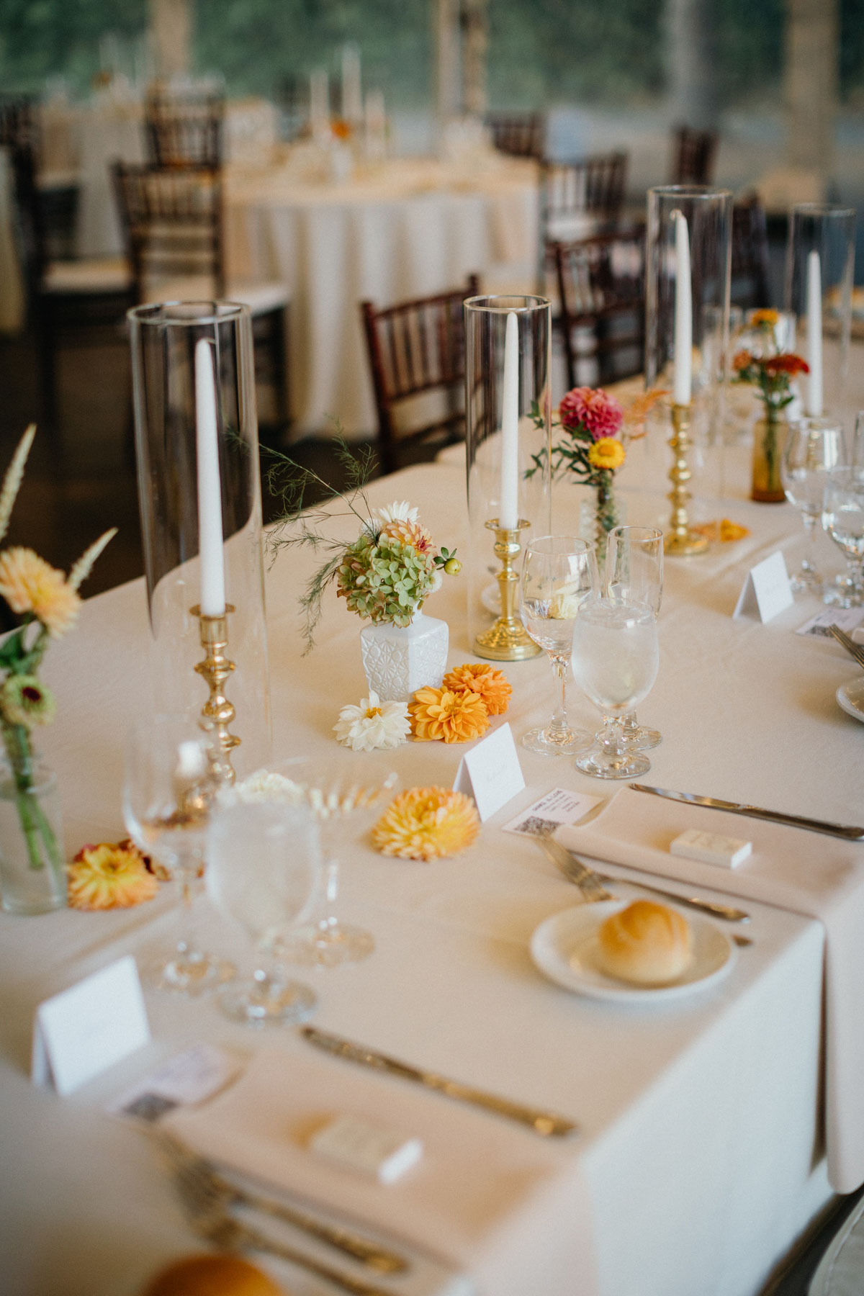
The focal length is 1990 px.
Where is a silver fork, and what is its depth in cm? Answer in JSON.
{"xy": [225, 1195], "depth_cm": 124.4}
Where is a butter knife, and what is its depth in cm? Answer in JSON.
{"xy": [441, 1083], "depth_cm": 132.1}
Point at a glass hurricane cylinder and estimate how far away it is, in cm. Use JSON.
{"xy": [179, 508], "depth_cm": 162.3}
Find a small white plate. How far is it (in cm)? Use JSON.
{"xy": [586, 975], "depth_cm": 141.9}
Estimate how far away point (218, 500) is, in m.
1.602
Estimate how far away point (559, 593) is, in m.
1.755
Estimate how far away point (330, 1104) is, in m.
1.306
